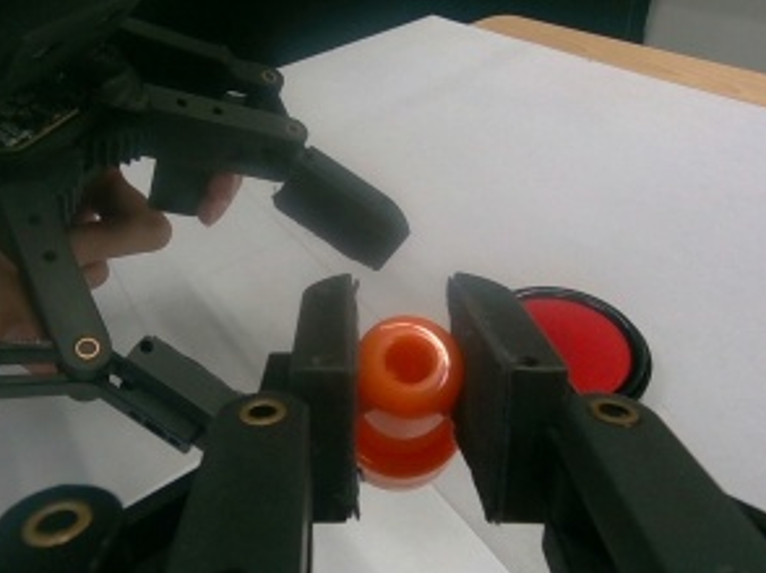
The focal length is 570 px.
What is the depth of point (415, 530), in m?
0.182
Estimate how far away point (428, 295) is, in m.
0.265
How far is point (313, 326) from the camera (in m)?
0.085
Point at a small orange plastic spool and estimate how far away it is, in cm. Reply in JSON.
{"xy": [410, 358], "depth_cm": 9.1}
